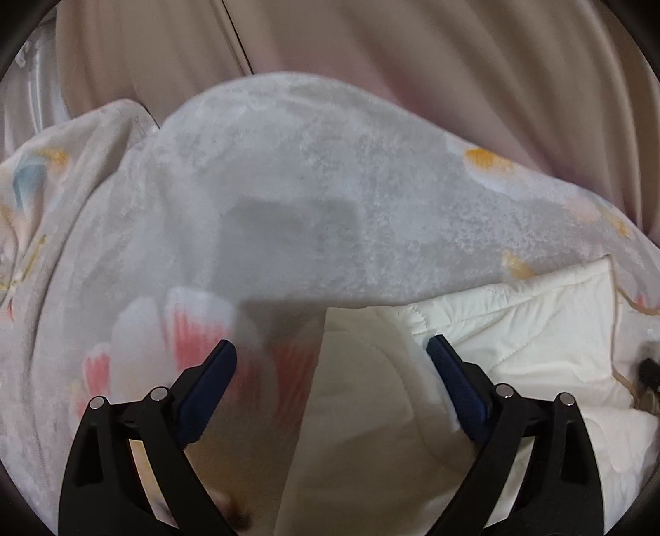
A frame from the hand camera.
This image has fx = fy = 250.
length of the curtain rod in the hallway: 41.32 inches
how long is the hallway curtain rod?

41.32 inches

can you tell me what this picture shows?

a wrist-camera view of two dark gripper fingers, one of them touching a cream quilted cloth item that's lying on a soft grey floral fabric, with beige fabric behind.

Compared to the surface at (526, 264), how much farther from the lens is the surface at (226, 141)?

Looks like 4.7 cm.

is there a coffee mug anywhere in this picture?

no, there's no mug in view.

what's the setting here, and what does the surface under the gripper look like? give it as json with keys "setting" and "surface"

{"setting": "indoors, in front of a beige fabric backdrop", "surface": "soft grey fabric with a floral print"}

